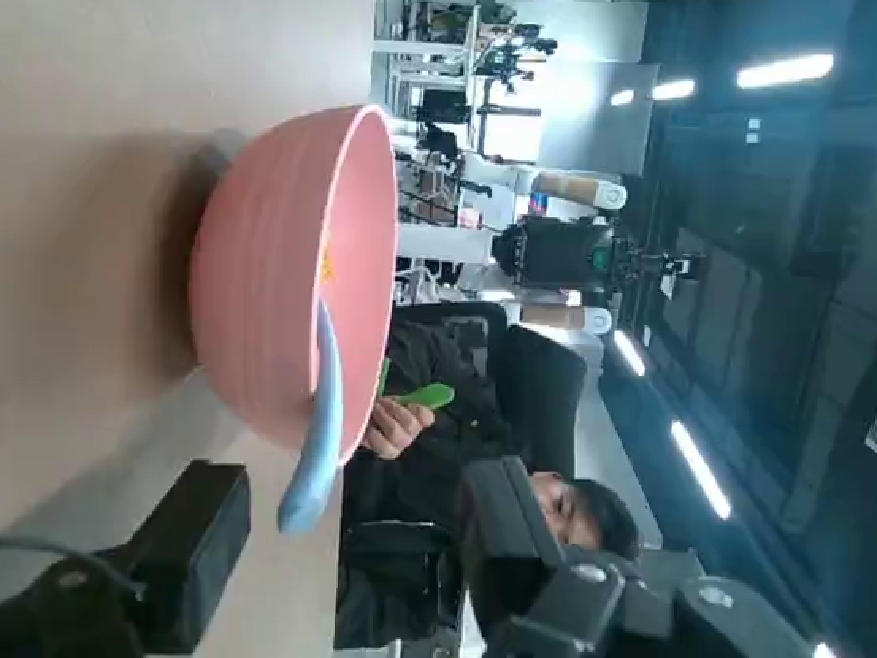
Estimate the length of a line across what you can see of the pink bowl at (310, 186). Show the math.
Real size ≈ 10.7 cm
Edge pixels: (278, 442), (305, 117)
Size in pixels = sqrt((305 - 278)^2 + (442 - 117)^2) = 326 px
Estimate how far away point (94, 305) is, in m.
0.162
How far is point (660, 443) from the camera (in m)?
6.820
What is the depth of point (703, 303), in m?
6.393
